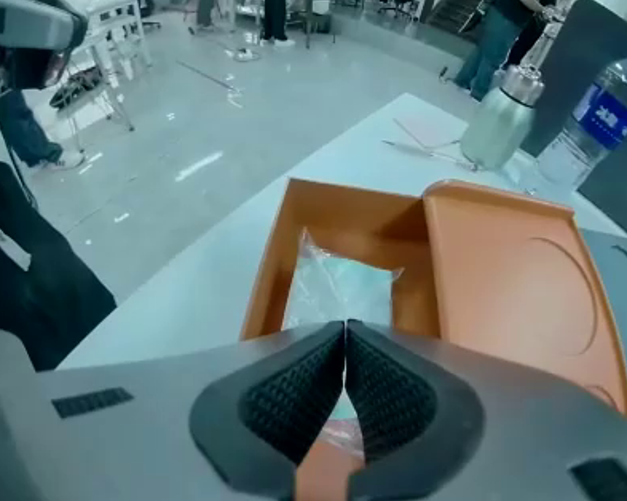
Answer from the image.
For this image, is the spot at pixel (356, 74) less than 5000 mm away from the camera? (yes/no)
Answer:
yes
Roughly how much farther back than the open box near (270, 260) is the white table near (192, 284)? [mm]
Answer:
about 40 mm
Please tell me the depth of the spot at pixel (152, 230) as seen from the camera. [mm]
Answer:
about 1021 mm
What's the depth to the orange lid near (522, 291)? [mm]
Answer:
about 110 mm
How far from the camera would you say the metal flask near (500, 133) is? [mm]
Answer:
about 211 mm
Can you measure the orange lid near (522, 291) to the white table near (192, 284)? [mm]
Answer:
about 221 mm
How far off is the spot at pixel (230, 139) from whoever took this picture? [mm]
Answer:
about 1325 mm
